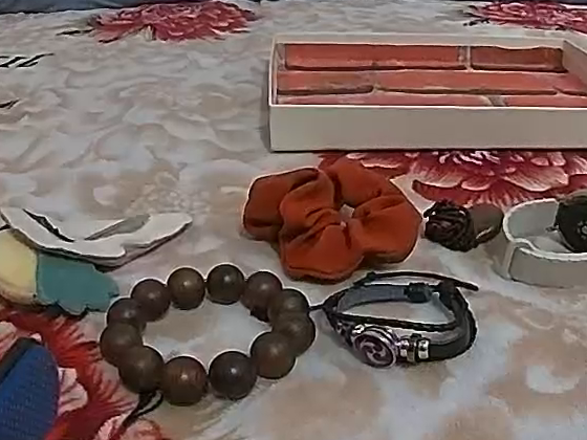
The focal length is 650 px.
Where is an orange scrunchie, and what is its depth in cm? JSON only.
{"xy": [288, 210], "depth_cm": 33.6}
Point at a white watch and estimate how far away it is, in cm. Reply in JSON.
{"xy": [533, 253], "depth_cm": 31.6}
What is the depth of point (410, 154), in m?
0.48
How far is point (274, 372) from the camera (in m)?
0.25
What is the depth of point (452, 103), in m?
0.58
